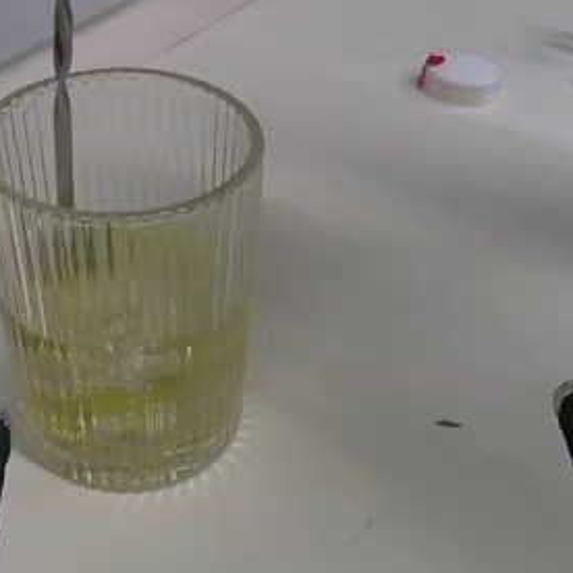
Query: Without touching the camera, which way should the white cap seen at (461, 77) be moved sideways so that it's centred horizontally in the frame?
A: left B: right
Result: A
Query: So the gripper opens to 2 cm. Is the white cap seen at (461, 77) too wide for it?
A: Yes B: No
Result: A
